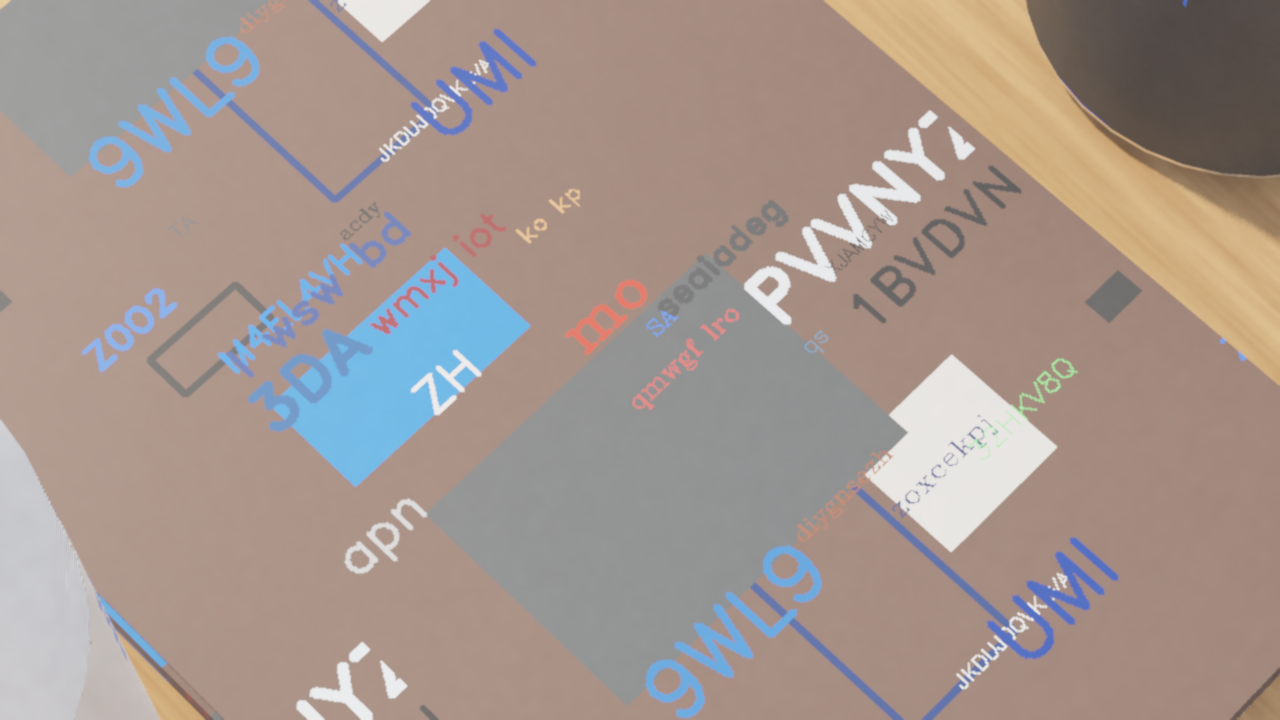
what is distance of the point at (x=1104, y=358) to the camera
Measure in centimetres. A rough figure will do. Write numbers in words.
Fifty-two centimetres
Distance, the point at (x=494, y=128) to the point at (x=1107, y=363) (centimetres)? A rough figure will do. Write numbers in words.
Eleven centimetres
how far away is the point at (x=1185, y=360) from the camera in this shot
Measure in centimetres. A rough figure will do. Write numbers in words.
Fifty-two centimetres
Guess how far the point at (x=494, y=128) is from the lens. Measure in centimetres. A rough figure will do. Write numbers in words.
Fifty-four centimetres
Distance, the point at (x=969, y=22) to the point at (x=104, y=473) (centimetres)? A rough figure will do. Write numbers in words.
Sixteen centimetres
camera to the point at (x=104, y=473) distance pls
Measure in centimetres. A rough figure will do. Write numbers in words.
Fifty-two centimetres
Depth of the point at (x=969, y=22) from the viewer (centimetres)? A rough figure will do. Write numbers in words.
Fifty-six centimetres
